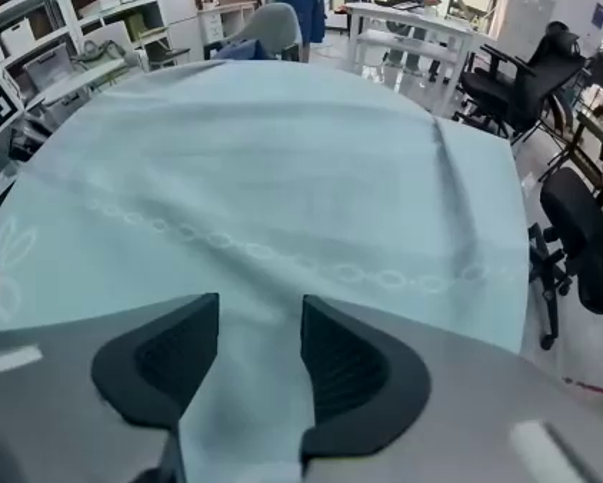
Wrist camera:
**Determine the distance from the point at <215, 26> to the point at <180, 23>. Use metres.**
0.7

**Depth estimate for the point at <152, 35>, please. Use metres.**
1.3

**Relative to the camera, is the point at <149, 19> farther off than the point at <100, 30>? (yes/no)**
Yes.

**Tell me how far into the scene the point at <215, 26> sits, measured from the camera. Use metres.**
2.0

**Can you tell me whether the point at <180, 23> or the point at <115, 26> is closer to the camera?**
point at <115, 26>

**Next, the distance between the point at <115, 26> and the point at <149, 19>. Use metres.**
0.7

